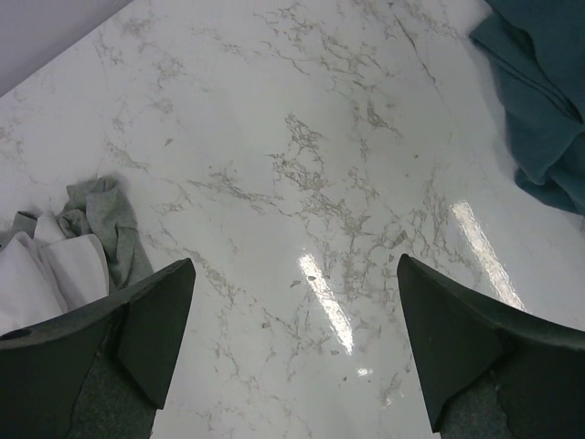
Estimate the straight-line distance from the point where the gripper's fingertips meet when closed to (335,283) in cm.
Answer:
27.0

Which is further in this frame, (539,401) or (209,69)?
(209,69)

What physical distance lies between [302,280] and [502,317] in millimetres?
334

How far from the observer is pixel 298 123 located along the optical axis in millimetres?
408

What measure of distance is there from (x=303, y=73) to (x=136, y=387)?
0.38 meters

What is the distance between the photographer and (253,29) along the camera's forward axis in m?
0.41

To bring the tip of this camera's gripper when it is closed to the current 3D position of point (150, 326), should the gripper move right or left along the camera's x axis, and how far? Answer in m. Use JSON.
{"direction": "left", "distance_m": 0.042}

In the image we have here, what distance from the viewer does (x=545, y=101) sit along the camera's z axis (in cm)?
32.7

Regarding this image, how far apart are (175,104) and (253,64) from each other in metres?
0.11

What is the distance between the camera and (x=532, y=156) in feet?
1.09

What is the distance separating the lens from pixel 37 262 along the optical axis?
40.7cm

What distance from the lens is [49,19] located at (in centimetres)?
40.8

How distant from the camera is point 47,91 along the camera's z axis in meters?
0.46

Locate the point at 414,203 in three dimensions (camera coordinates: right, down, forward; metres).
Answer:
(0.128, -0.019, 0.392)

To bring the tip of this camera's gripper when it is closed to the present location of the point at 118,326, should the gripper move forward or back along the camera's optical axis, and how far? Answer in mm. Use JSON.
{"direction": "back", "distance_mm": 63}

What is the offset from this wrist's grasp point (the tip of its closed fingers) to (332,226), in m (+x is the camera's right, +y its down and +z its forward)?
(0.041, -0.012, 0.258)

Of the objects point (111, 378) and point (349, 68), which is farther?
point (349, 68)

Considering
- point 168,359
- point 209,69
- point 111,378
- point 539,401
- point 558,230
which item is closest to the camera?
point 539,401

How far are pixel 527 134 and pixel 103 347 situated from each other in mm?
379

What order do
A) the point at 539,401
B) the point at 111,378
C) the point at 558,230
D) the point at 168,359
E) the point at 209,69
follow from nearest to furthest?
the point at 539,401 → the point at 111,378 → the point at 168,359 → the point at 558,230 → the point at 209,69

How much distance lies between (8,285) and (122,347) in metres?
0.44

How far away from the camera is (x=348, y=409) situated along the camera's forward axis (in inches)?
16.37

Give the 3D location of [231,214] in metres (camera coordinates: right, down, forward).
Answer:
(-0.078, -0.007, 0.426)

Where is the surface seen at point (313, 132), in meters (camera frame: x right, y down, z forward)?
(0.017, -0.100, 0.406)

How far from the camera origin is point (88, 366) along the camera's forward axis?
75 mm

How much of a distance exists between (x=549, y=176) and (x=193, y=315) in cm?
41.6

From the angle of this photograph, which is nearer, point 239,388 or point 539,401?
point 539,401
